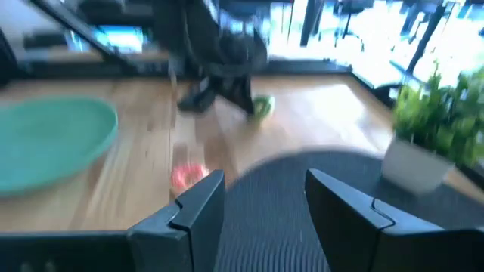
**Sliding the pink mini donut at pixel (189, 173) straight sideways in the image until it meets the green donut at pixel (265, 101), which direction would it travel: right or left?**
right

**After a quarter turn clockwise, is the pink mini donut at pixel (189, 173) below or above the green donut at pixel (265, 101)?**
above

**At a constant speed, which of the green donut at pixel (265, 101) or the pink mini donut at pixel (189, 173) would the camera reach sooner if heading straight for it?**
the pink mini donut

